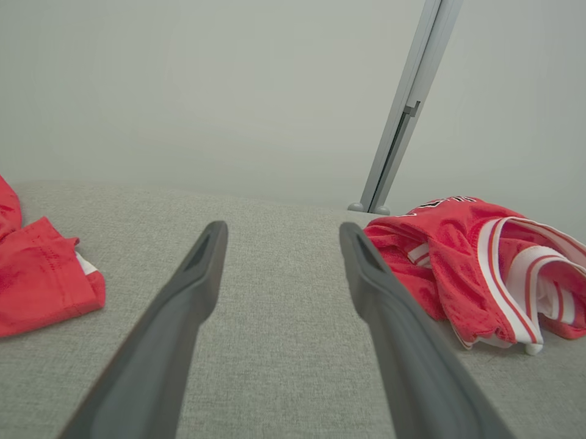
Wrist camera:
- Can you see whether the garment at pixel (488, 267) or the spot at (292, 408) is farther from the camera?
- The garment at pixel (488, 267).
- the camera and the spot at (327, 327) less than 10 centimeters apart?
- No.
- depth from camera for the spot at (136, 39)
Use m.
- ~0.560 meters.
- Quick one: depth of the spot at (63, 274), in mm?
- ~224 millimeters.
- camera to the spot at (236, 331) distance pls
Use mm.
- ~222 millimeters.
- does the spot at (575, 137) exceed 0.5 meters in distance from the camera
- Yes.
